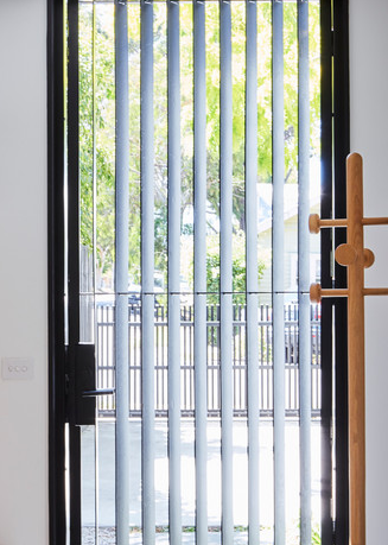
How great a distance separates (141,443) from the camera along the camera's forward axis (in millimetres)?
3437

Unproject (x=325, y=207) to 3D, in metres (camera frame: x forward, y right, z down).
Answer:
(3.47, 0.49, -0.25)

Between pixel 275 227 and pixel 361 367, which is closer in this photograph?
pixel 361 367

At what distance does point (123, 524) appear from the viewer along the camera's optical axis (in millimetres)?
3427

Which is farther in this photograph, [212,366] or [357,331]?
[212,366]

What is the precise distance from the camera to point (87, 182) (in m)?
3.45

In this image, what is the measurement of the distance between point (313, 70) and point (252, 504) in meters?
1.63

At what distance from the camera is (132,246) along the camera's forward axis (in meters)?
3.47

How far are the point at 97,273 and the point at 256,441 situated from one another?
0.86m

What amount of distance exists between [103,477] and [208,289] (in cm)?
80

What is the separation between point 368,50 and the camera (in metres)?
3.39

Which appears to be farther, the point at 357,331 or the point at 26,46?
the point at 26,46

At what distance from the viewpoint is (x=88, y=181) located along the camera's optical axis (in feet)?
11.3

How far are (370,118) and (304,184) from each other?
34 cm

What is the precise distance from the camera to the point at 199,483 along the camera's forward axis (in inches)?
134

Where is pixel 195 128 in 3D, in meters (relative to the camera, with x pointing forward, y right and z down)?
(3.44, 0.00, -0.54)

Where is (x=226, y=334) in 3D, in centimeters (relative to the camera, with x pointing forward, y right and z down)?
(343, 12, 23)

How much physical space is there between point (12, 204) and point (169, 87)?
73 cm

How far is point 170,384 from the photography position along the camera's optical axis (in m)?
3.44

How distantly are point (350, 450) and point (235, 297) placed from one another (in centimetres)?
93

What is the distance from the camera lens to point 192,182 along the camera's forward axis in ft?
11.4
